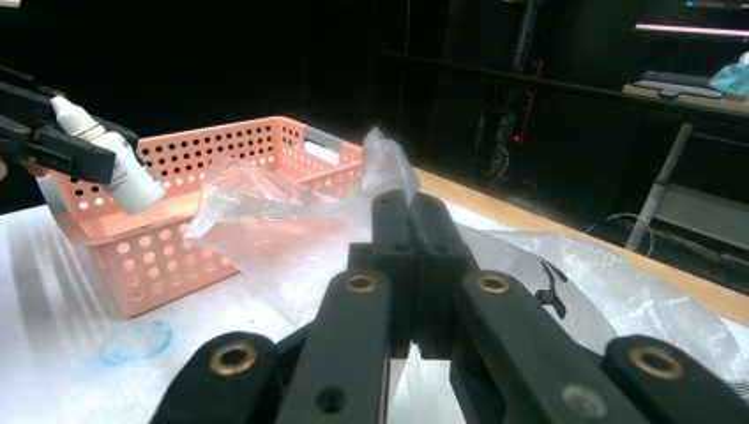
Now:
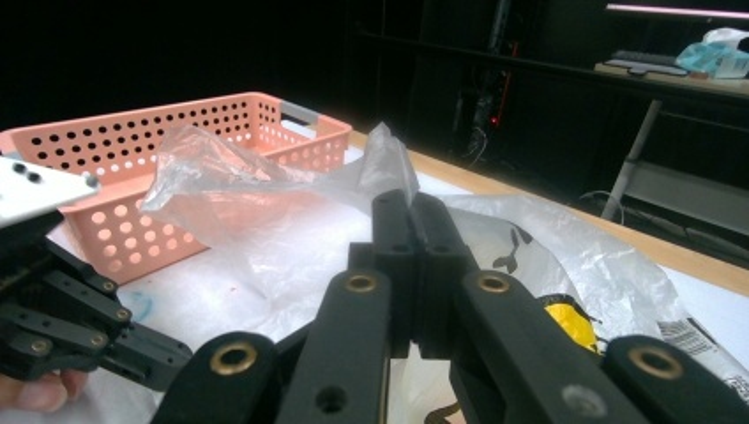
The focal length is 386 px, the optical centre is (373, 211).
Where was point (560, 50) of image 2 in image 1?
[586, 69]
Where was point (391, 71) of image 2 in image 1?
[413, 90]
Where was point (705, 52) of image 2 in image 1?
[742, 73]
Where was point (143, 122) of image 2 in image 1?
[171, 146]
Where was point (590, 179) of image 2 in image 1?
[617, 200]
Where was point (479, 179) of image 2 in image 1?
[503, 206]
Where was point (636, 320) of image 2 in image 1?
hidden
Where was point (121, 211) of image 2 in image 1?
[145, 241]
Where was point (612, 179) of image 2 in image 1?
[640, 201]
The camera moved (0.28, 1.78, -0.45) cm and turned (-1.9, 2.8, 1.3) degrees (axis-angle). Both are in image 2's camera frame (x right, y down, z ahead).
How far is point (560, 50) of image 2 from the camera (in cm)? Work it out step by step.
Match in image 1: (586, 69)
Lens distortion: small
Corrected for the turn = (586, 69) rotated by (1.9, -2.8, -1.3) degrees = (561, 54)
Parallax in y = 54 − 50 = 4 px, too small to triangulate
Depth by eye ≈ 175.8 cm
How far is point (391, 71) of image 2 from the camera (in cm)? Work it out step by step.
Match in image 1: (413, 90)
Lens distortion: small
Corrected for the turn = (413, 90) rotated by (1.9, -2.8, -1.3) degrees = (391, 76)
Parallax in y = 76 − 71 = 5 px, too small to triangulate
Depth by eye ≈ 150.8 cm
